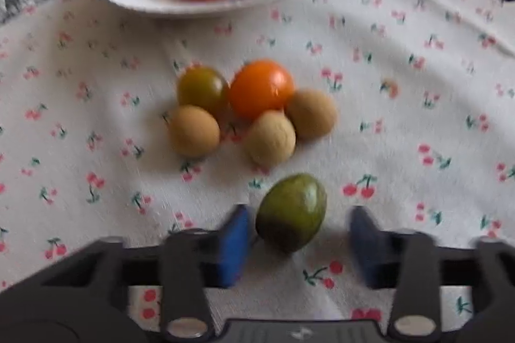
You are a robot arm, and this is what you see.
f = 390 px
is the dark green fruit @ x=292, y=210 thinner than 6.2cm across Yes
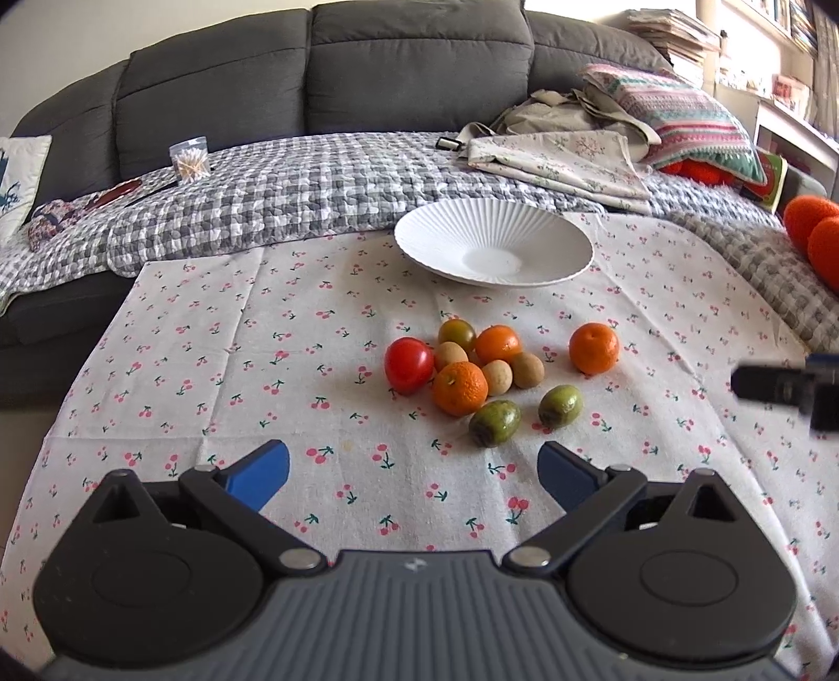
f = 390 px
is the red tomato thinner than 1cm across No
